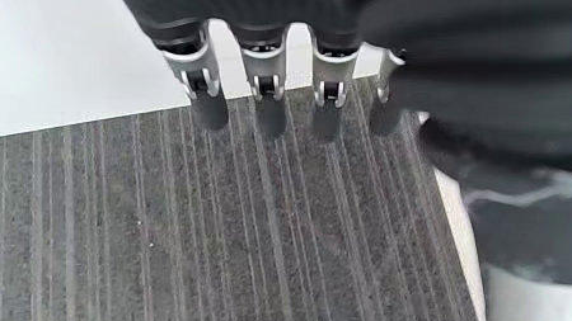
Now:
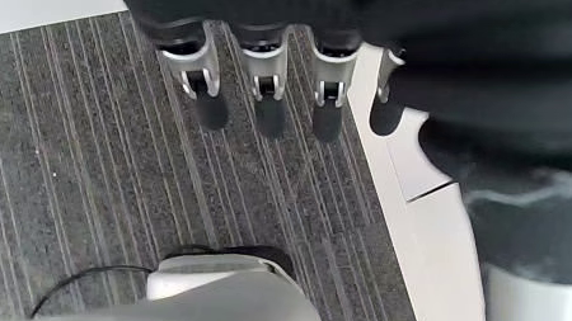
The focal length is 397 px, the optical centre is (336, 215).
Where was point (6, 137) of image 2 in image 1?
[115, 207]
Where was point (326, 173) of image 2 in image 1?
[412, 260]
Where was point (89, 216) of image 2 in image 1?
[175, 286]
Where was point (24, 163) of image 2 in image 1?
[127, 231]
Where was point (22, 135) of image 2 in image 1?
[128, 205]
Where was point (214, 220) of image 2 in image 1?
[292, 301]
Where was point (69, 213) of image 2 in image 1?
[157, 283]
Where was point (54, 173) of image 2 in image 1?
[151, 243]
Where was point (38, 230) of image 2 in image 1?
[128, 297]
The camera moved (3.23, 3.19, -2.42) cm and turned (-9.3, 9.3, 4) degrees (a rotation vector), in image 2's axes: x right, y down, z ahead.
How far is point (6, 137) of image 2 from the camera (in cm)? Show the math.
Same point in image 1: (115, 207)
Lens distortion: small
Corrected for the turn = (115, 207) rotated by (9.3, -9.3, -4) degrees = (15, 157)
Shift in y = 157 - 137 = 20 px
Pixels from centre = 157 - 215 = -58 px
Depth = (focal length * move down - pixels from centre * move ahead) / shift = (397 * 3.19 - (-58) * (-2.42)) / 20 = (1266.43 - 140.36) / 20 = 1126.07 / 20 = 56.3 cm
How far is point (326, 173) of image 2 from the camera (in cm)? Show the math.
Same point in image 1: (412, 260)
Lens distortion: small
Corrected for the turn = (412, 260) rotated by (9.3, -9.3, -4) degrees = (347, 192)
Shift in x = 347 - 326 = 21 px
Pixels from centre = 347 - 336 = 11 px
Depth = (focal length * move right - pixels from centre * move ahead) / shift = (397 * 3.23 - 11 * (-2.42)) / 21 = (1282.31 - (-26.62)) / 21 = 1308.93 / 21 = 62.3 cm
